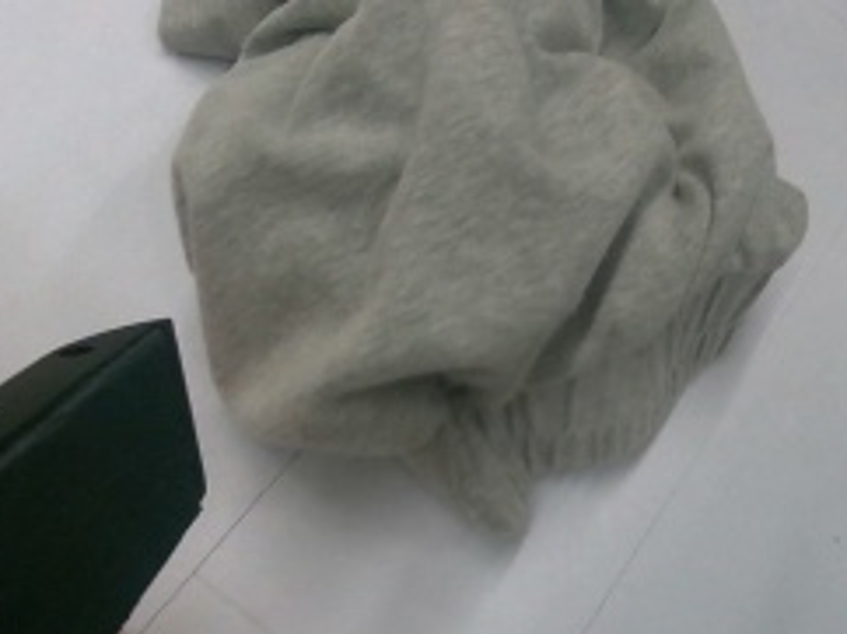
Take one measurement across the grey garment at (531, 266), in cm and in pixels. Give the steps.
Real size ≈ 14.5 cm
Opposite edges: (194, 266), (775, 266)
Apparent size = 775 − 194 = 581 px
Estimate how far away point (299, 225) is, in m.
0.17
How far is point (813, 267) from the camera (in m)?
0.26
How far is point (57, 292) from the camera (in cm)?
21.4
